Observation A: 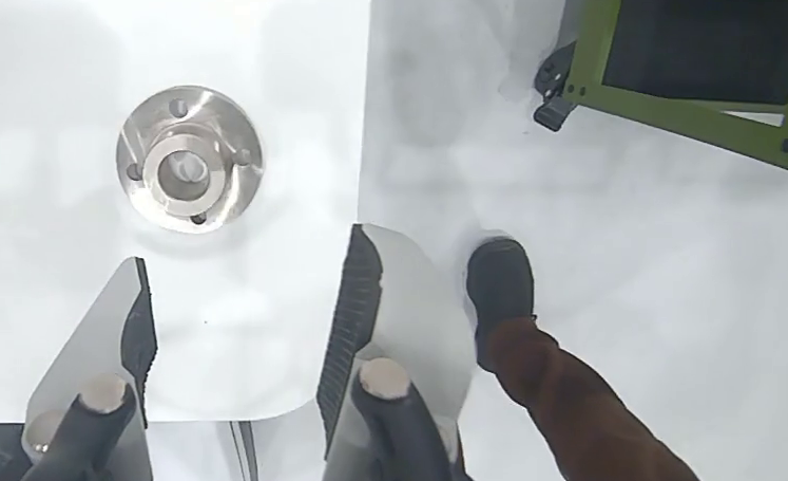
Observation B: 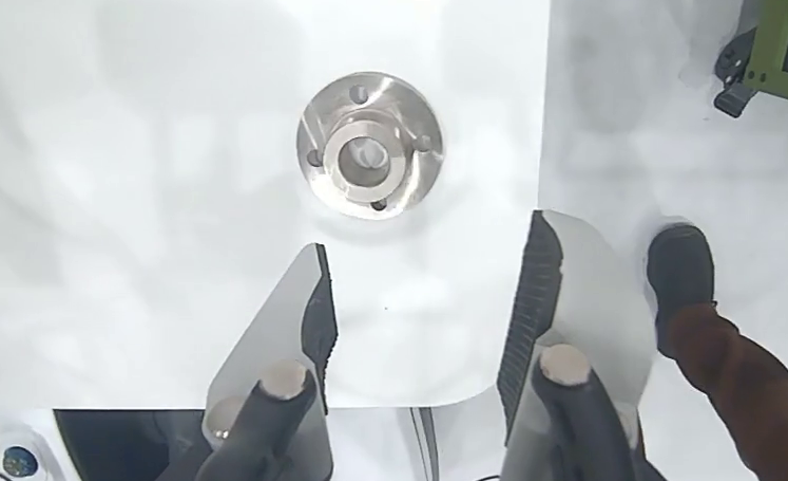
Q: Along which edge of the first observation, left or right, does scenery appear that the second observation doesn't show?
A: Right.
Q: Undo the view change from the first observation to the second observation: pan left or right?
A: Right.
